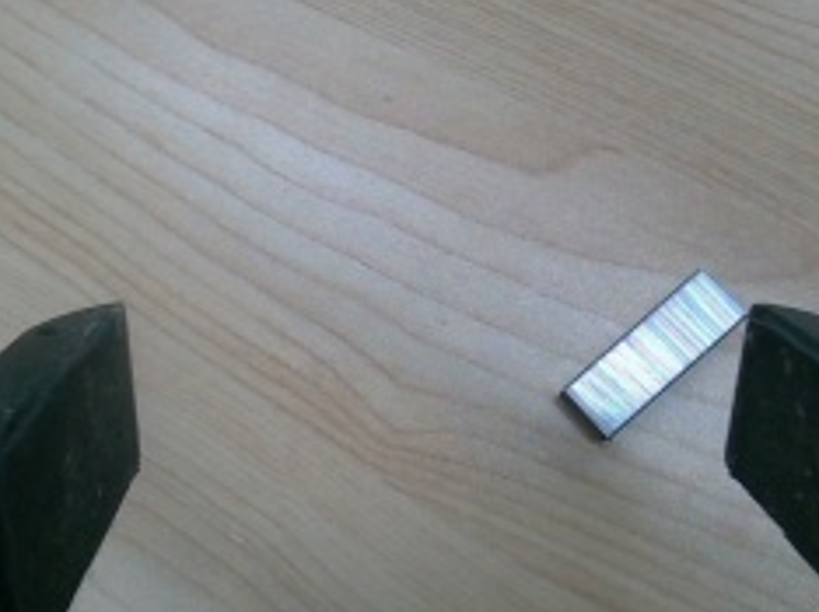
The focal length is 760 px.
Operator: Could you tell me the width of the silver staple strip at pixel (701, 312) (inches)? Return JSON.
Robot: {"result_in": 0.4}
Operator: In this picture, how far from the camera is the silver staple strip at pixel (701, 312) (inches)? Return JSON.
Robot: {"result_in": 5.7}
Operator: Next: overall length of the silver staple strip at pixel (701, 312). Give it in inches. Return JSON.
Robot: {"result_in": 1.4}
